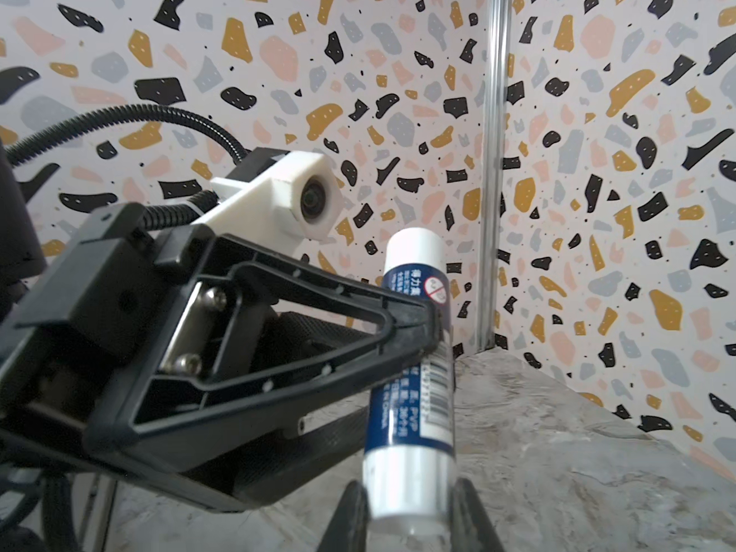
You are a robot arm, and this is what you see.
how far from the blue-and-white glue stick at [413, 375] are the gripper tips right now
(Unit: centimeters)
2.9
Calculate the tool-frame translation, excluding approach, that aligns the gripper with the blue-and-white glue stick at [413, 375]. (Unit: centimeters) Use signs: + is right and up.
(0.2, 2.0)
